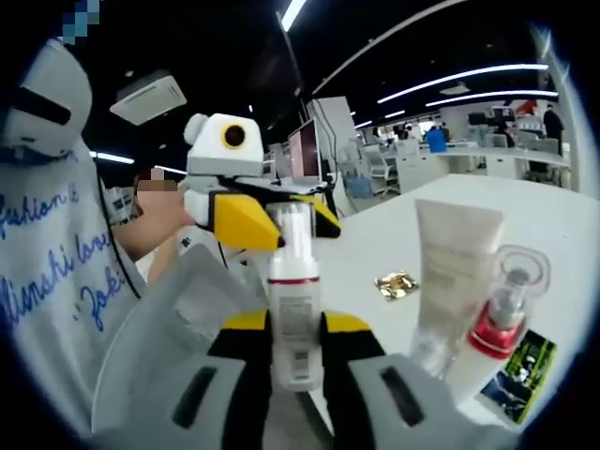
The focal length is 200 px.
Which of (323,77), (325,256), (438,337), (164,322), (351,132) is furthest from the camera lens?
(351,132)

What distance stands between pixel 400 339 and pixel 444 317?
133 mm

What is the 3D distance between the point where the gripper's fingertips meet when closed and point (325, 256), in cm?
34.4

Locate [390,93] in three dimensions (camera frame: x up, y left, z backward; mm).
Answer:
(3330, -2352, -3791)

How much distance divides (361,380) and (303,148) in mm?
798

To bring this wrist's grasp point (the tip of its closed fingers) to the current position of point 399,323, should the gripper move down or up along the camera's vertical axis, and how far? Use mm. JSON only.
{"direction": "down", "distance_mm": 80}

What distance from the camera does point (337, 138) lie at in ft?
13.23

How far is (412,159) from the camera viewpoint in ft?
7.81

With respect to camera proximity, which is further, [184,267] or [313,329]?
[184,267]

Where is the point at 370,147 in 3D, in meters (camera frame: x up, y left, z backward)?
(1.411, -1.344, -3.277)

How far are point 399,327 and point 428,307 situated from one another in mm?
134

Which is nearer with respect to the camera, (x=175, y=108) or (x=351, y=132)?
(x=175, y=108)

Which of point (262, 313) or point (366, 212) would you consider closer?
point (262, 313)

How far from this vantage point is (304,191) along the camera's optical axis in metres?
0.67

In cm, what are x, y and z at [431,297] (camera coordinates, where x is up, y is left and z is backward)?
(-5.0, -9.0, -10.4)

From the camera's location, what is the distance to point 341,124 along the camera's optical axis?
13.142 feet

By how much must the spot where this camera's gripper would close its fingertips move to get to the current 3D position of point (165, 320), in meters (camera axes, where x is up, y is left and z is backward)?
(-0.050, 0.156, -0.032)

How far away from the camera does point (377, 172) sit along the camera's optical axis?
3216 mm

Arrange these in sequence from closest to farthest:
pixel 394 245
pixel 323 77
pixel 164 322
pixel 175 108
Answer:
pixel 164 322 → pixel 394 245 → pixel 175 108 → pixel 323 77

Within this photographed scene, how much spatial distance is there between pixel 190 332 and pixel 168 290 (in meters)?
0.06

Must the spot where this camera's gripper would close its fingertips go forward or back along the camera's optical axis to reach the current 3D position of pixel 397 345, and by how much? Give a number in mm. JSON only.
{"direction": "forward", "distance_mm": 56}

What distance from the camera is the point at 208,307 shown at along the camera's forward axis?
234 millimetres

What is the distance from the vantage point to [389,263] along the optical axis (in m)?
0.35

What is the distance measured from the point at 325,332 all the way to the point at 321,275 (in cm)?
31.2

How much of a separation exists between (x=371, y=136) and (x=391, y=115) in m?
0.94

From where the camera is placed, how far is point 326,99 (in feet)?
12.98

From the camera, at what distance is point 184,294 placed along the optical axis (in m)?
0.21
